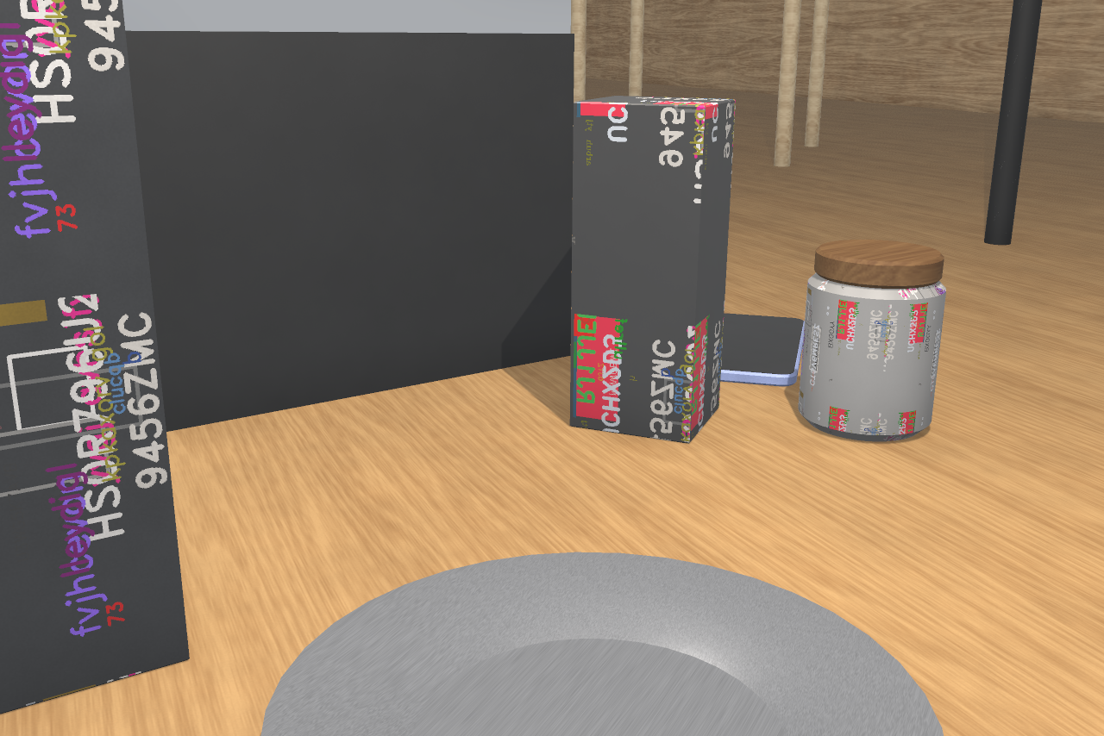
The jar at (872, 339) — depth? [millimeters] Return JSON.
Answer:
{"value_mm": 600}
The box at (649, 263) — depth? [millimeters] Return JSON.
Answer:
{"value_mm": 597}
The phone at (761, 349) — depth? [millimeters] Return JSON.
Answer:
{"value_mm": 773}
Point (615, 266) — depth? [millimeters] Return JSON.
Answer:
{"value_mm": 605}
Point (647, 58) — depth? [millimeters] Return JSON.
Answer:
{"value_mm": 5026}
